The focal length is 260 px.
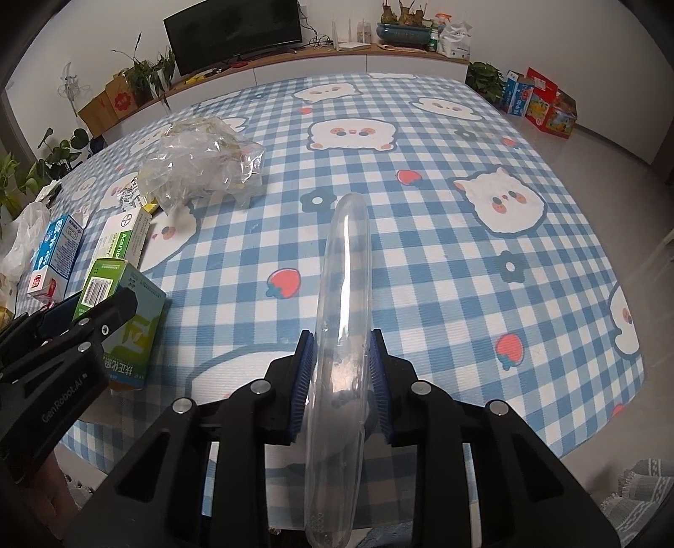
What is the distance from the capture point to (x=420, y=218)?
195 mm

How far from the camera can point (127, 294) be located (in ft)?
0.377

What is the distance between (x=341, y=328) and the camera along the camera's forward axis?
0.133m

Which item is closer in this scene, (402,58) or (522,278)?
(522,278)

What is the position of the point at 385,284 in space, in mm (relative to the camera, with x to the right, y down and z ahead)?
(27, 6, 168)

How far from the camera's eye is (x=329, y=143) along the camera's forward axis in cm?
25.3

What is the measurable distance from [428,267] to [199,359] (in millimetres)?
167

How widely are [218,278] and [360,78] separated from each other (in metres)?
0.433

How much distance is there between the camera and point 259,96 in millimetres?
356

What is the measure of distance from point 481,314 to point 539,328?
51mm

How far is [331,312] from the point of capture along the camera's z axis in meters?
0.139

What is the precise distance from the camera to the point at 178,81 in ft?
3.197

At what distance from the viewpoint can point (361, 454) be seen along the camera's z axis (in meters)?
0.106

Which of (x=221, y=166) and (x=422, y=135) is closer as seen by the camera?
(x=221, y=166)

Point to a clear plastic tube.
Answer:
(343, 337)

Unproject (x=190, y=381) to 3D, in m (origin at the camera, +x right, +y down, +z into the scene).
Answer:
(-0.100, 0.070, 0.138)

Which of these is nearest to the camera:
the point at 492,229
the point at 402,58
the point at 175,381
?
the point at 175,381

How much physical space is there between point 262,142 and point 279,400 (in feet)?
0.933
